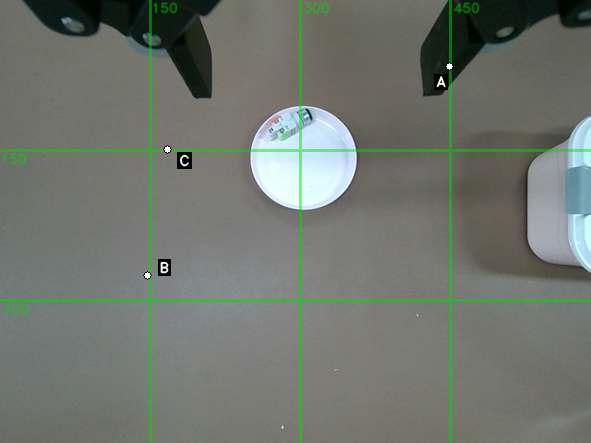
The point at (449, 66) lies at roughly 12.4 cm from the camera.
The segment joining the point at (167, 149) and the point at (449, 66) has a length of 58.8 cm.
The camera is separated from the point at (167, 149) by 63.7 cm.
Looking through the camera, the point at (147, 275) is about 61.4 cm away.
